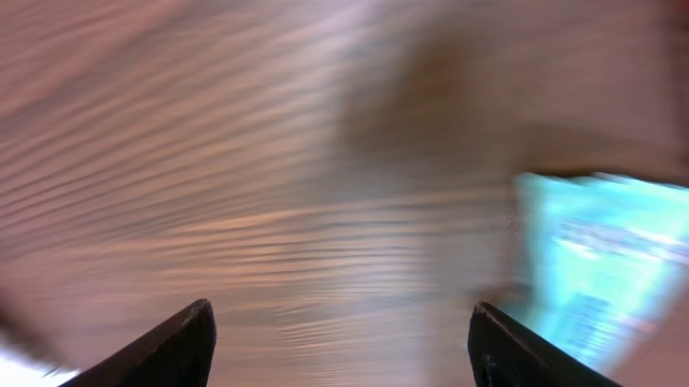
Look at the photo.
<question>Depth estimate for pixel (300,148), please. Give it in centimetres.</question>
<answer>19.3 cm.</answer>
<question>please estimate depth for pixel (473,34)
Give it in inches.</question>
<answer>6.1 in.</answer>
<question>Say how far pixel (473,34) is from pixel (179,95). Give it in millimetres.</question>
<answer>154 mm.</answer>
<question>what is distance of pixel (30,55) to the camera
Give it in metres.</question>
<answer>0.199 m.</answer>
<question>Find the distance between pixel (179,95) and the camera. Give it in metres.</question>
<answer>0.193 m.</answer>
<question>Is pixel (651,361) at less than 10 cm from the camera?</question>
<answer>Nope.</answer>
